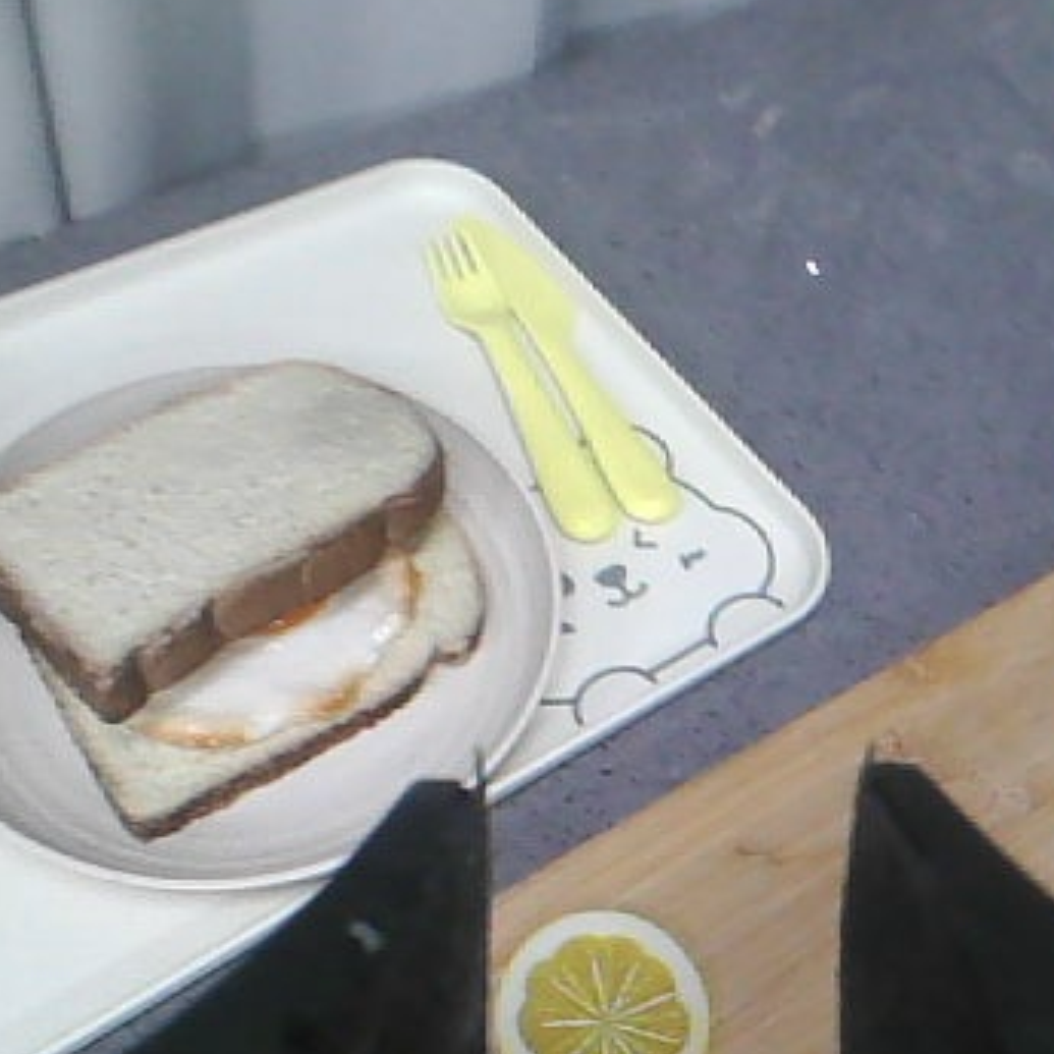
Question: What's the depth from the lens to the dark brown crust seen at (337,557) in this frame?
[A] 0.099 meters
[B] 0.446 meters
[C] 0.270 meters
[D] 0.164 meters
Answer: [B] 0.446 meters

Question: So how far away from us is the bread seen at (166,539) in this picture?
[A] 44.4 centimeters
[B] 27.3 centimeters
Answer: [A] 44.4 centimeters

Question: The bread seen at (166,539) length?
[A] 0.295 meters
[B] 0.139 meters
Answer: [B] 0.139 meters

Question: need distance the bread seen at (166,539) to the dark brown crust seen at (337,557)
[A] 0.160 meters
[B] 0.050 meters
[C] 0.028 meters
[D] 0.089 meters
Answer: [B] 0.050 meters

